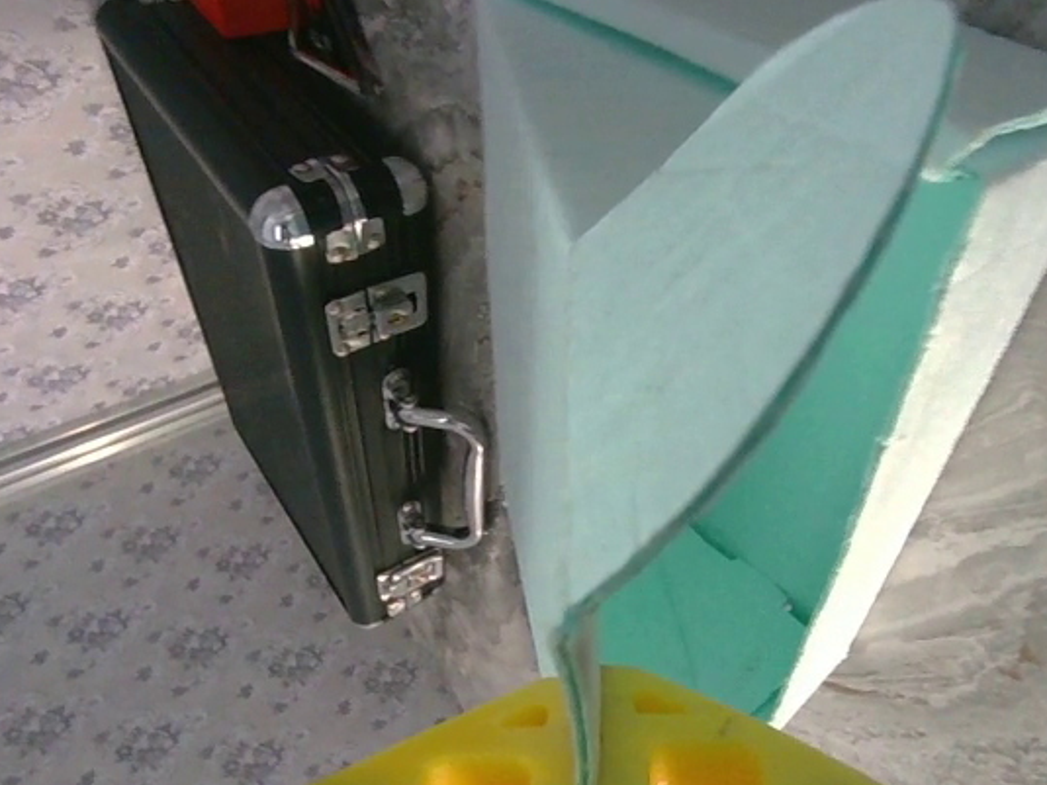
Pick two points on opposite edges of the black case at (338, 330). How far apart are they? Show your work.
Physical size ≈ 30.2 cm
Opposite edges: (239, 42), (428, 591)
Apparent size = sqrt((428 - 239)^2 + (591 - 42)^2) = 581 px
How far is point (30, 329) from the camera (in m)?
0.632
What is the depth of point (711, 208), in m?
0.075
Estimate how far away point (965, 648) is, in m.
0.168
